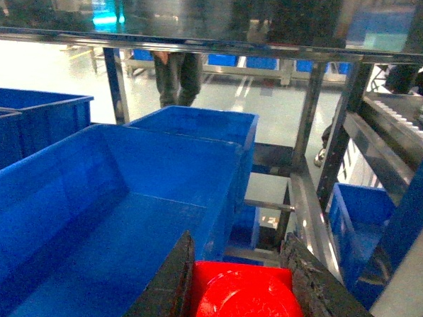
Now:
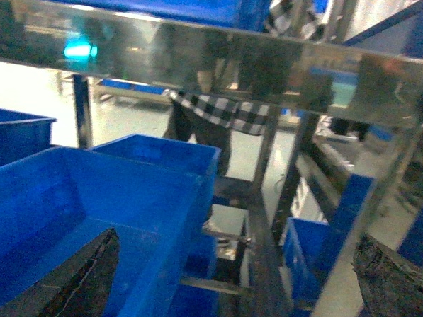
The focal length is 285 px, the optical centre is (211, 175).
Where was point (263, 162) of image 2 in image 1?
[306, 126]
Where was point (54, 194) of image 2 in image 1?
[98, 171]
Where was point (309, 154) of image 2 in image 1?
[359, 114]
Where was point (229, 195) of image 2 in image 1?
[268, 163]
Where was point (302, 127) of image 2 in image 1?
[349, 85]
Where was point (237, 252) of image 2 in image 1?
[279, 221]
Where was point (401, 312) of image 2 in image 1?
on the gripper
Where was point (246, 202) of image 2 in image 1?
[288, 169]
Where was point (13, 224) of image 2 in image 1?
[64, 202]
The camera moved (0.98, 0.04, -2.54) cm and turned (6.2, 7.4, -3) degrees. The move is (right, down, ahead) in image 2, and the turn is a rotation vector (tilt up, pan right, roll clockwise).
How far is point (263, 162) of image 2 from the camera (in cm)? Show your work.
In image 1: (306, 126)
Lens distortion: small
With the camera's turn undone = (306, 126) rotated by (-6.2, -7.4, 3) degrees = (267, 162)
Shift in x = 267 − 263 = 4 px, too small to triangulate
Depth ≈ 100.7 cm
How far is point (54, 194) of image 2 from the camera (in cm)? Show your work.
In image 1: (98, 171)
Lens distortion: small
With the camera's turn undone = (98, 171) rotated by (-6.2, -7.4, 3) degrees = (52, 195)
Shift in x = 52 − 54 = -2 px, too small to triangulate
Depth ≈ 62.4 cm
